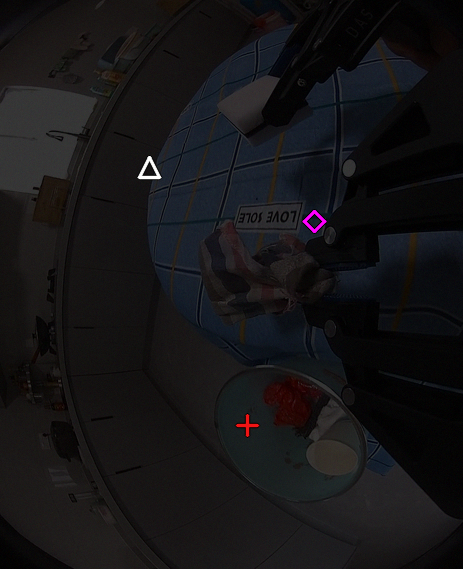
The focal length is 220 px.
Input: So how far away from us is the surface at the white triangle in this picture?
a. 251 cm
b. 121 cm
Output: b. 121 cm
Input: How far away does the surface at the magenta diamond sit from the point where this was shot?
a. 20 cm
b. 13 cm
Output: a. 20 cm
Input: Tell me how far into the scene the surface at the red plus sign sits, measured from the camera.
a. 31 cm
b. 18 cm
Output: a. 31 cm
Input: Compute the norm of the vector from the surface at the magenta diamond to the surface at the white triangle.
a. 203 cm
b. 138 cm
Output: b. 138 cm
